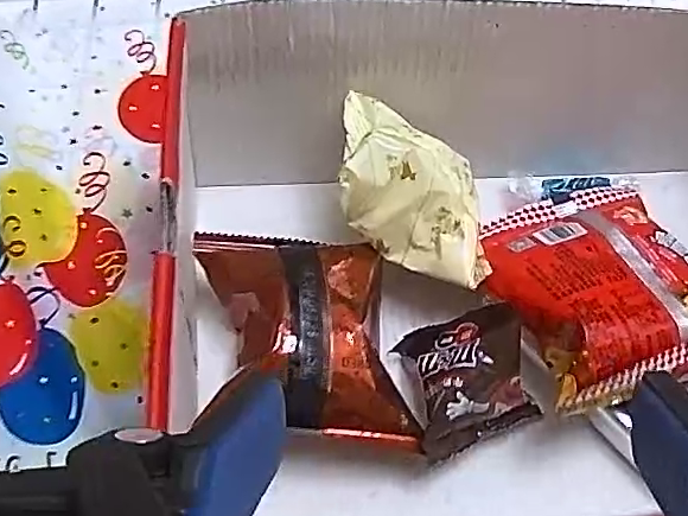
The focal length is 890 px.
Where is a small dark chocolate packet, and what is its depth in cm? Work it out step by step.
Location: (469, 371)
Opposite edges: (452, 320), (486, 438)
Span in the image = √((486 - 452)² + (438 - 320)²) = 123 px
Actual span ≈ 4.9 cm
Depth = focal length × actual span / span in the image = 890 × 4.9 / 123 = 35.5 cm
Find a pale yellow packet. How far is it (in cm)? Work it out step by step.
Location: (411, 199)
Opposite edges: (375, 247), (443, 143)
Span in the image = √((443 - 375)² + (247 - 143)²) = 124 px
Actual span ≈ 5.1 cm
Depth = focal length × actual span / span in the image = 890 × 5.1 / 124 = 36.6 cm
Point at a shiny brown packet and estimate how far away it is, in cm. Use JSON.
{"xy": [310, 325], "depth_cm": 32.0}
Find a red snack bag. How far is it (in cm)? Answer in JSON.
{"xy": [604, 297], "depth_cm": 34.3}
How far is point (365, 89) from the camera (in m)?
0.39
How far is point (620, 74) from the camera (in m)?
0.40
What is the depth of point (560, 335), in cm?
33.7
